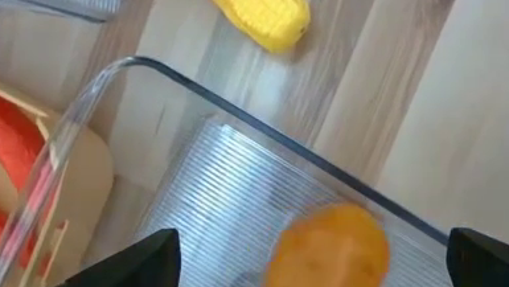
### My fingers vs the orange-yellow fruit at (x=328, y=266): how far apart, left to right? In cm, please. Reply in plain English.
Roughly 1.6 cm to the right for the orange-yellow fruit at (x=328, y=266).

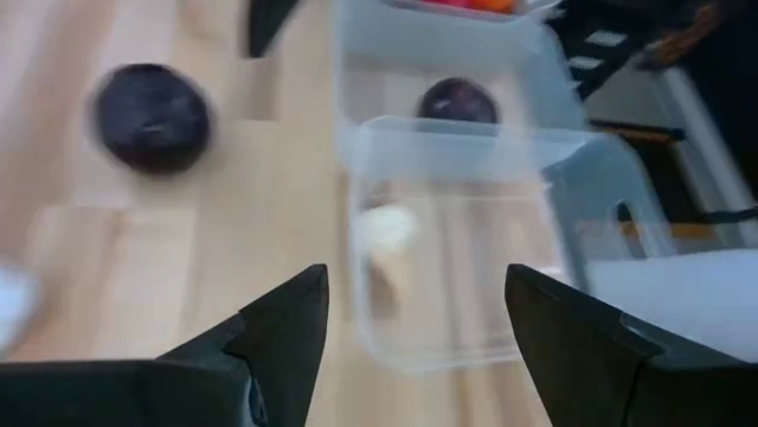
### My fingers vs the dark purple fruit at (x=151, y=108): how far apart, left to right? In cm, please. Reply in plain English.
Roughly 14.3 cm to the left for the dark purple fruit at (x=151, y=108).

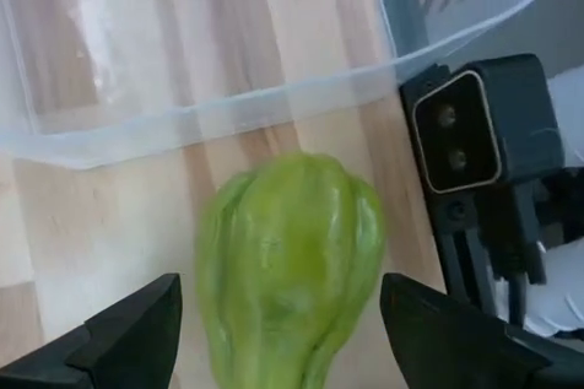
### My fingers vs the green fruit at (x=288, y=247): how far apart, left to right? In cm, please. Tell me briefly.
Roughly 0.4 cm to the right for the green fruit.

